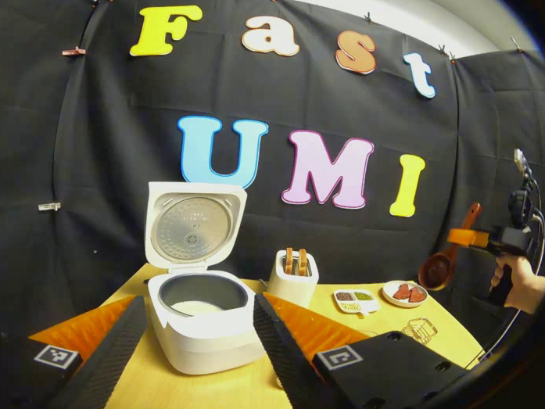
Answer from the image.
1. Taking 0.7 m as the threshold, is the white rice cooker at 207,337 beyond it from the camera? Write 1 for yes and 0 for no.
0
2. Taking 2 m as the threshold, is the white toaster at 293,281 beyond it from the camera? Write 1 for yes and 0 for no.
0
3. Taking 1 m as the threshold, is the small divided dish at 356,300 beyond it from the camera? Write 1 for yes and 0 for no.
0
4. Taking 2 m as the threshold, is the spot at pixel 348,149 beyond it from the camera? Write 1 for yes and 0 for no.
0
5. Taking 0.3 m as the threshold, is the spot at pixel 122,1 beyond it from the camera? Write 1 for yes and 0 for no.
1
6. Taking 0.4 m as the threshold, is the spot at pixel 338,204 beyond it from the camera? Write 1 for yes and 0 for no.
1
